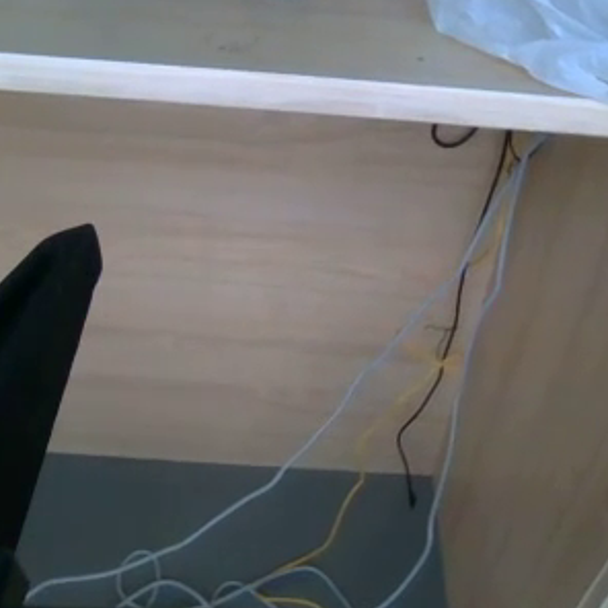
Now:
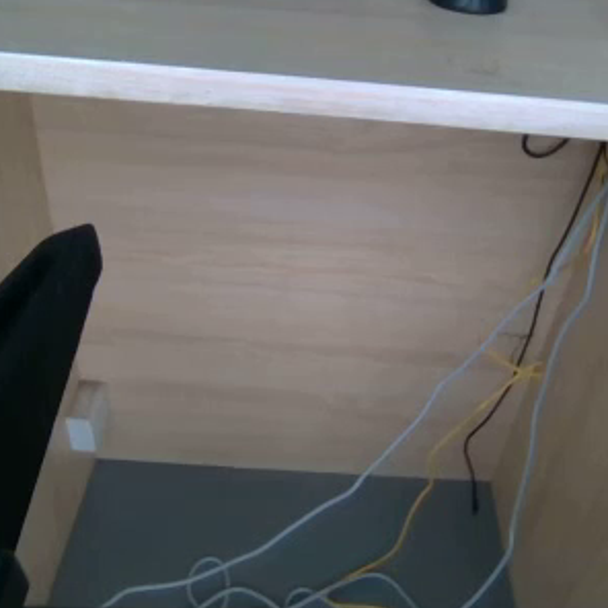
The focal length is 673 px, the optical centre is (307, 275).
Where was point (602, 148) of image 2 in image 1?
[507, 138]
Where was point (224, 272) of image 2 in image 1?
[144, 263]
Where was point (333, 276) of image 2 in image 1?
[252, 267]
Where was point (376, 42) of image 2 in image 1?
[147, 20]
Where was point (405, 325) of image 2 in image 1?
[329, 317]
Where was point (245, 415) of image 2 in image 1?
[180, 407]
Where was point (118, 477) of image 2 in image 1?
[57, 468]
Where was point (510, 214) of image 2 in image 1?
[423, 205]
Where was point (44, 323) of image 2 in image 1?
on the gripper
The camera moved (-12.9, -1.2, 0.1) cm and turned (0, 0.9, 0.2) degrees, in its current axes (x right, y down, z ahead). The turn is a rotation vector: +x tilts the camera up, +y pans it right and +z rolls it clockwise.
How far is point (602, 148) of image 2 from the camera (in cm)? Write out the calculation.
Match in image 1: (507, 138)
Lens distortion: small
With the camera's turn undone = (507, 138) rotated by (0, -0.9, -0.2) degrees = (495, 138)
Shift in x = 495 − 602 = -107 px
Pixels from centre = 495 − 307 = 188 px
Depth = (focal length × move right − pixels from centre × move ahead) / shift = (673 × (-12.9) − 188 × 0.1) / (-107) = (-8681.7 − 18.8) / (-107) = -8700.5 / (-107) = 81.3 cm
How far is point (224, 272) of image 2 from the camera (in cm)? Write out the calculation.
Match in image 1: (144, 263)
Lens distortion: small
With the camera's turn undone = (144, 263) rotated by (0, -0.9, -0.2) degrees = (133, 264)
Shift in x = 133 − 224 = -91 px
Pixels from centre = 133 − 307 = -174 px
Depth = (focal length × move right − pixels from centre × move ahead) / shift = (673 × (-12.9) − (-174) × 0.1) / (-91) = (-8681.7 − (-17.4)) / (-91) = -8664.3 / (-91) = 95.2 cm
